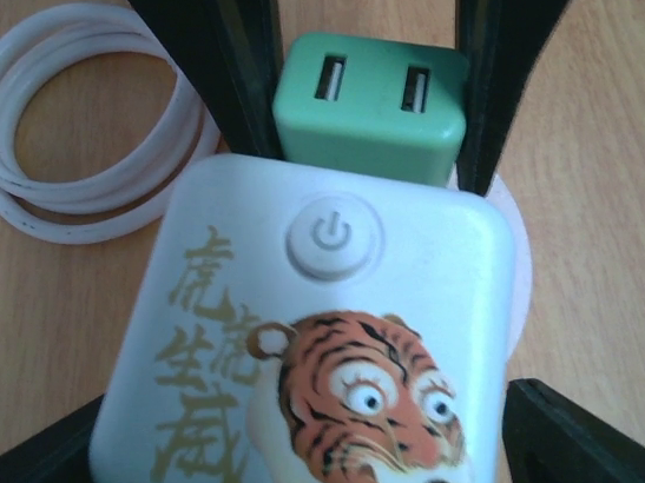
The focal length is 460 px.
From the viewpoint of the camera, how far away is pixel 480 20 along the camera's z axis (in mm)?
81

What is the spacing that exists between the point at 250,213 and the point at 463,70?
2.16 inches

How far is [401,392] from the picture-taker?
62 millimetres

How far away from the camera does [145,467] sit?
0.205ft

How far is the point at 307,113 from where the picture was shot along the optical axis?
9.3cm

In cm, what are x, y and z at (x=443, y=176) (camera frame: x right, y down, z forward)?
(2.6, -1.4, 9.8)

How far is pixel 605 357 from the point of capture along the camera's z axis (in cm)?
14.3

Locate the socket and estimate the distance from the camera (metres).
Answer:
(313,350), 0.065 metres

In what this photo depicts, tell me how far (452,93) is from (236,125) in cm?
4.4

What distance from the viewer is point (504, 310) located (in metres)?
0.07

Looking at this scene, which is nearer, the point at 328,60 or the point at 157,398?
the point at 157,398

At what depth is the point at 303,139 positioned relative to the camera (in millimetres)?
96

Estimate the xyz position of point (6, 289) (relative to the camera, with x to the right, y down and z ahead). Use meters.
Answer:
(-0.115, 0.017, 0.169)

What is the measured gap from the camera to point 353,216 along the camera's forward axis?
0.226 feet

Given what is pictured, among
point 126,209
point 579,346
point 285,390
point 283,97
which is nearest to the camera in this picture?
point 285,390

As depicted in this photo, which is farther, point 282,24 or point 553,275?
point 282,24

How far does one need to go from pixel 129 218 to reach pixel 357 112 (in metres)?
0.11

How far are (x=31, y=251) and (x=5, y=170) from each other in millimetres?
33

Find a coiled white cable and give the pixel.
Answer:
(65, 139)
